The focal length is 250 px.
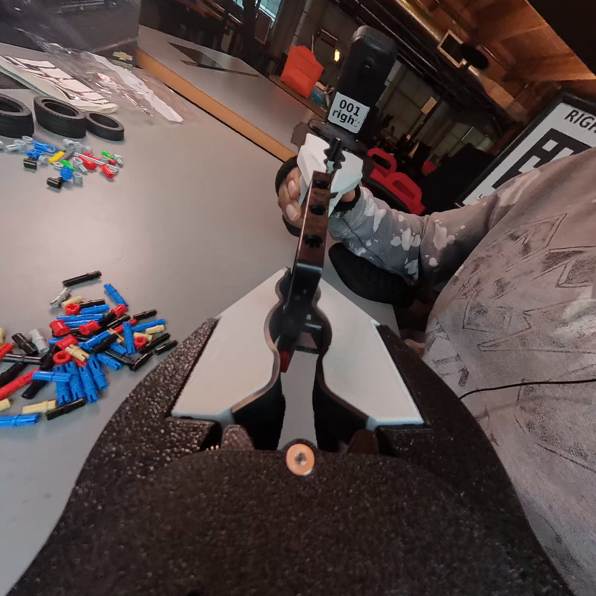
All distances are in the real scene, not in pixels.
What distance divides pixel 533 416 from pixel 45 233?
16.29 inches

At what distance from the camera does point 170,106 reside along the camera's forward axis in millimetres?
482

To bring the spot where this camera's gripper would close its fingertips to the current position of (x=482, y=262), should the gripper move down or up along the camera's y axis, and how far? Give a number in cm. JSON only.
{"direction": "up", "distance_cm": 2.7}

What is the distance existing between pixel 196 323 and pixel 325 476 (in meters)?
0.192

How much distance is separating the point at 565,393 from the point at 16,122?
53.1 cm

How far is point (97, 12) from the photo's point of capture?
41.8 cm

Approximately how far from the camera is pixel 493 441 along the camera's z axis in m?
0.212

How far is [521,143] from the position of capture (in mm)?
625

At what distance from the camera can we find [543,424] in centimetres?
18.9

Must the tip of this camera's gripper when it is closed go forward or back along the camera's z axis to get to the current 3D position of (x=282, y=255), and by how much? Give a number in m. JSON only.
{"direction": "forward", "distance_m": 0.205}

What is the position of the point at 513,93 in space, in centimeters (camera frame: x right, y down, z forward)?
(391.7, -371.9, 454.3)

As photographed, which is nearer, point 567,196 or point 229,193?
point 567,196

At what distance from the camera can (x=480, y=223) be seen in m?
0.358

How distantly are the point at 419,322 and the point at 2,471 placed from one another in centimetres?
50.7

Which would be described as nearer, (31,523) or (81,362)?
(31,523)

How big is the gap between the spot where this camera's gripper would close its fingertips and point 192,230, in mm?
200

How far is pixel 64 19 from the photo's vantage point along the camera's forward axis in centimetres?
38.9

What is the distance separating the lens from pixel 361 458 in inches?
2.04

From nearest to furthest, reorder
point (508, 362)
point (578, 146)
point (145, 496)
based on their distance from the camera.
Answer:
point (145, 496)
point (508, 362)
point (578, 146)

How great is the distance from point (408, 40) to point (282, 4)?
7.385 ft

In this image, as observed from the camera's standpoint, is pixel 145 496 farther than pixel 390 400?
No

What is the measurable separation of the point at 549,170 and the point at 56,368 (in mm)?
503

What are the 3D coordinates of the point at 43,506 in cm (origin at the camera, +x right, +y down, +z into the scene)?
(-11.7, 9.6, 11.5)

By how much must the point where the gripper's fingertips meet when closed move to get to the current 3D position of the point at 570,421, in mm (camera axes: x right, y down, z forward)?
(193, 102, 24)

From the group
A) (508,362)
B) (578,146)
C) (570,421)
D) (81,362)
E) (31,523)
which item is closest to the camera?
(31,523)

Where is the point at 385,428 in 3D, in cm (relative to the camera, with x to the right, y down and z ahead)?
(2.1, 3.2, 6.2)

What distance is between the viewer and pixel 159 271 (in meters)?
0.233
